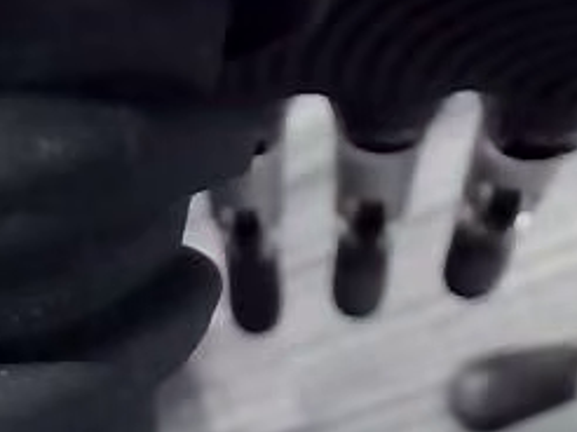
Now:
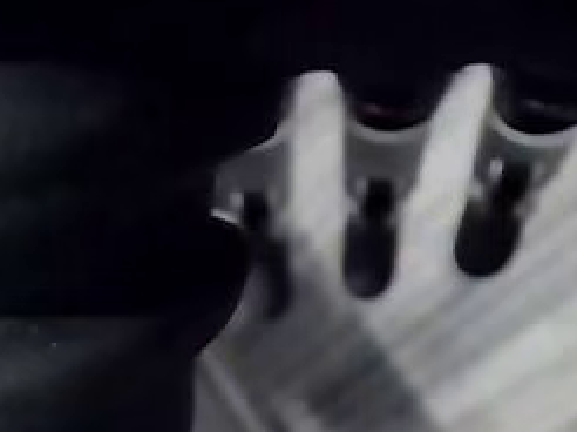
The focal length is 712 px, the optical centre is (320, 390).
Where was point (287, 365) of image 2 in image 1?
out of view
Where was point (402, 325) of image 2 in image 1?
out of view
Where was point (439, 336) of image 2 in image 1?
out of view
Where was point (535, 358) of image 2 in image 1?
out of view
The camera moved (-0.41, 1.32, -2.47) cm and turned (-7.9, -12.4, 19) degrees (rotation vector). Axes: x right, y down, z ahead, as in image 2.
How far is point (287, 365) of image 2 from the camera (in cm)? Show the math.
Same point in image 1: out of view, so can't triangulate
Estimated depth ≈ 75.2 cm
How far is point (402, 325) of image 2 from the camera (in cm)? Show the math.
Same point in image 1: out of view, so can't triangulate
Estimated depth ≈ 67.9 cm
